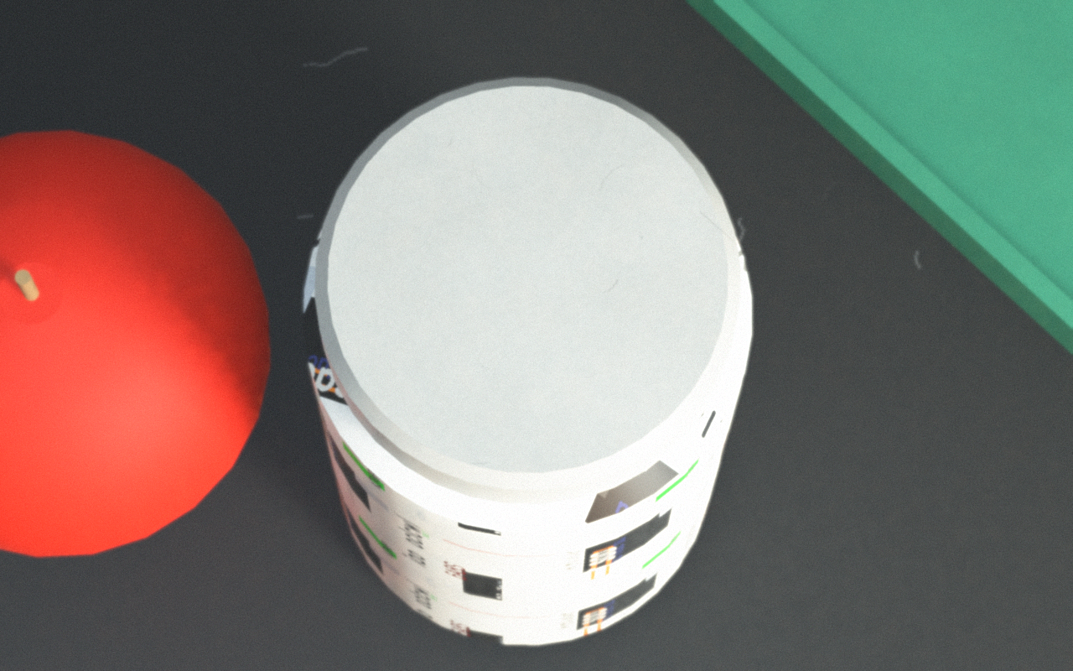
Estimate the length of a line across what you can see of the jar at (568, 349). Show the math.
Physical size ≈ 6.6 cm
Edges: (319, 410), (750, 306)
Apparent size = sqrt((750 - 319)^2 + (410 - 306)^2) = 443 px
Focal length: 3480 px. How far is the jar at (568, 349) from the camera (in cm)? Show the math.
Distance from the camera = focal length * physical size / apparent size = 3480 * 6.6 / 443 = 51.8 cm
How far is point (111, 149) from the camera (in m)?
0.590
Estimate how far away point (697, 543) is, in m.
0.629
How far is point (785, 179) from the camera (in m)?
0.645
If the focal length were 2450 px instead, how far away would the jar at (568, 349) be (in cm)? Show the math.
Distance from the camera = focal length * physical size / apparent size = 2450 * 6.6 / 443 = 36.5 cm
